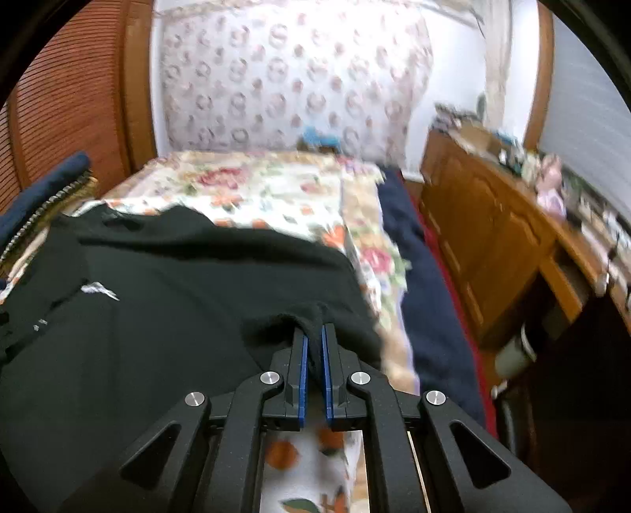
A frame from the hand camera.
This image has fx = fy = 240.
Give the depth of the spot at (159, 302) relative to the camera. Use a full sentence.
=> The range from the camera to the spot at (159, 302) is 17.0 cm.
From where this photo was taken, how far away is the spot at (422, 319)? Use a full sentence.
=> In camera coordinates, the spot at (422, 319) has a depth of 49.5 cm.
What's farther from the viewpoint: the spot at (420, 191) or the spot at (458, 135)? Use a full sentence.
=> Of the spot at (420, 191) and the spot at (458, 135), the one with the larger depth is the spot at (420, 191).
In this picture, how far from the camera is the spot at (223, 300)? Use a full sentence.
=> From the viewpoint of this photo, the spot at (223, 300) is 18.0 cm away.
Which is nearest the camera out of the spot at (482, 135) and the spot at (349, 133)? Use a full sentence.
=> Between the spot at (482, 135) and the spot at (349, 133), the one that comes first in depth is the spot at (482, 135).
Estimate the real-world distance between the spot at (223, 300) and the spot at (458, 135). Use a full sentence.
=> The straight-line distance between the spot at (223, 300) and the spot at (458, 135) is 176.9 cm.
